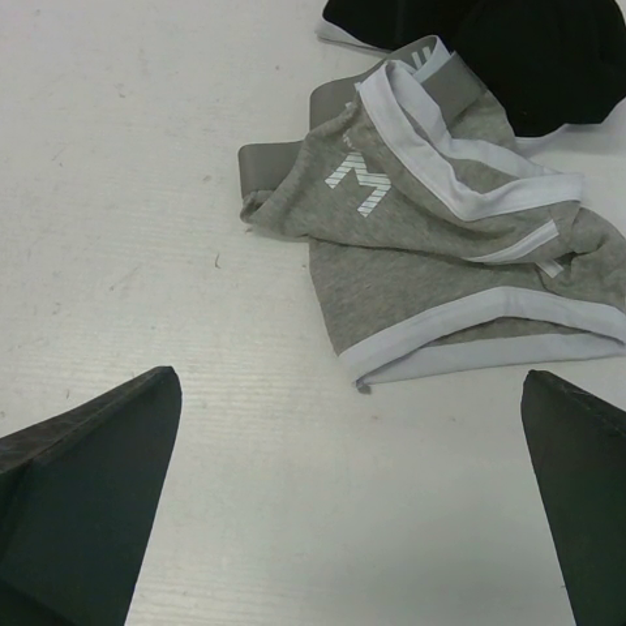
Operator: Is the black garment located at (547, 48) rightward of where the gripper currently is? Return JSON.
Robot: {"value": true}
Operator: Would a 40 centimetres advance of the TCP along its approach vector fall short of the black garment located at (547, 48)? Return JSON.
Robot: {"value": false}
